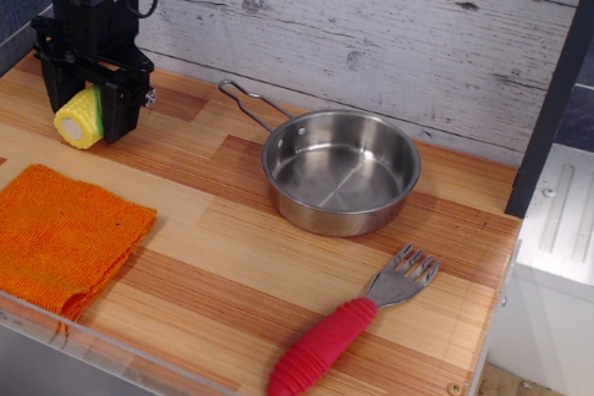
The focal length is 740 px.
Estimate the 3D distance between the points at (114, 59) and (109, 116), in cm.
4.1
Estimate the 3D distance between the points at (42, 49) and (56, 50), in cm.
1.0
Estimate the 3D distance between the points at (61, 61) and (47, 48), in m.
0.013
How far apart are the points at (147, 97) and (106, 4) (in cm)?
6.3
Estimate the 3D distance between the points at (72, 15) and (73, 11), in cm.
0.3
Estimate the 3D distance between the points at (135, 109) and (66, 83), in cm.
5.4
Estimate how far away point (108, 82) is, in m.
0.479
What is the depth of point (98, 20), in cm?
46.4
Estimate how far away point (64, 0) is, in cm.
46.4
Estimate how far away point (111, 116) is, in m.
0.493
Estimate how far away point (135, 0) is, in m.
0.486
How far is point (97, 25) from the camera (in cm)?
46.5
